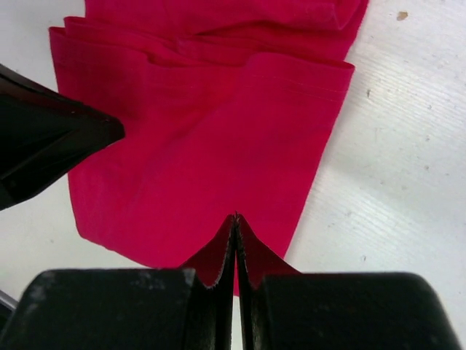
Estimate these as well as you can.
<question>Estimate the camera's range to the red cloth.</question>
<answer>7.7 inches</answer>
